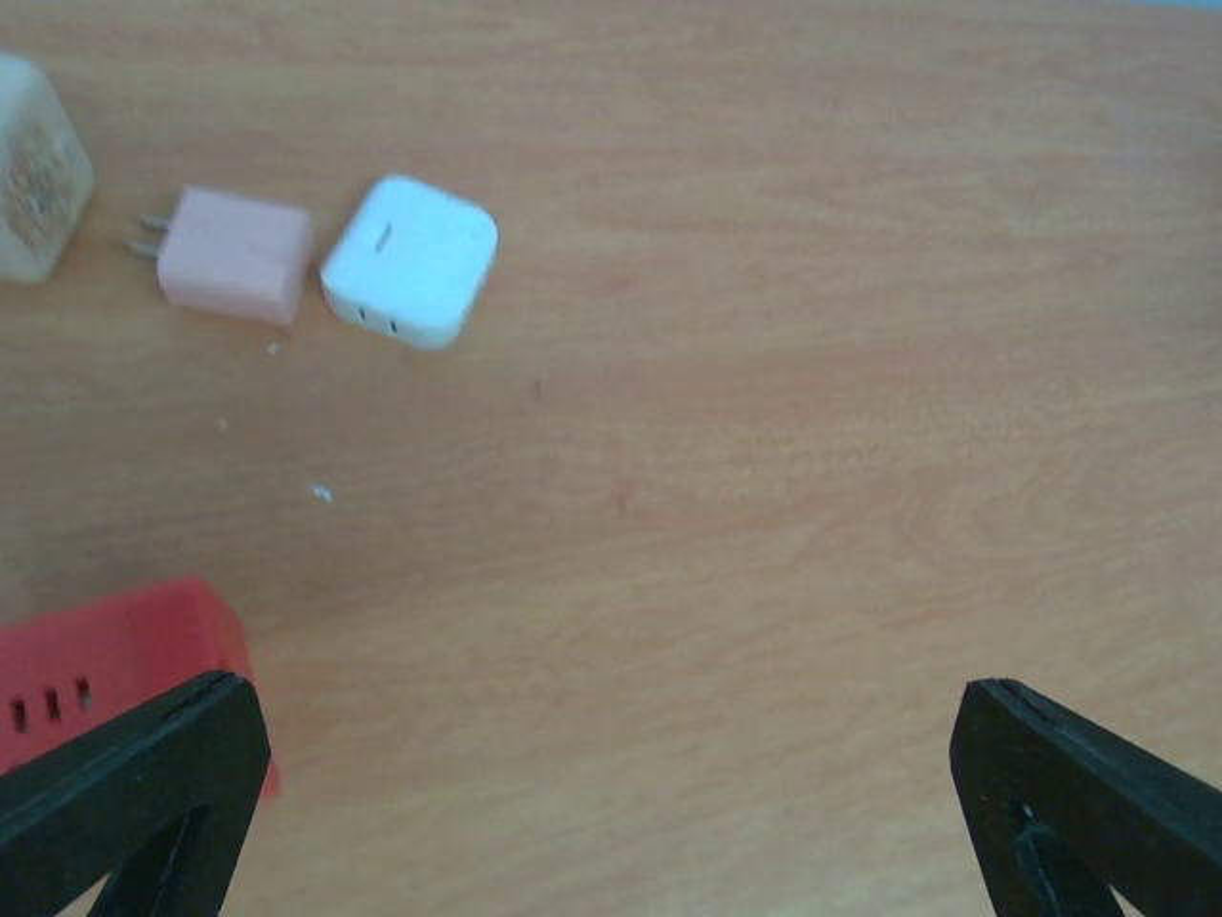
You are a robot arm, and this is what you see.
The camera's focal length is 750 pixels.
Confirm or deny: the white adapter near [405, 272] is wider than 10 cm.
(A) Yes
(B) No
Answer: (B) No
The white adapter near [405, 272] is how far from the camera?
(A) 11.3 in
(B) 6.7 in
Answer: (A) 11.3 in
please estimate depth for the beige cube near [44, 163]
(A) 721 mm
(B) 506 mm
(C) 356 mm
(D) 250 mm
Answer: (D) 250 mm
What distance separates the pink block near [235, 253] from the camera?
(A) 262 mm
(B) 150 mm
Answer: (A) 262 mm
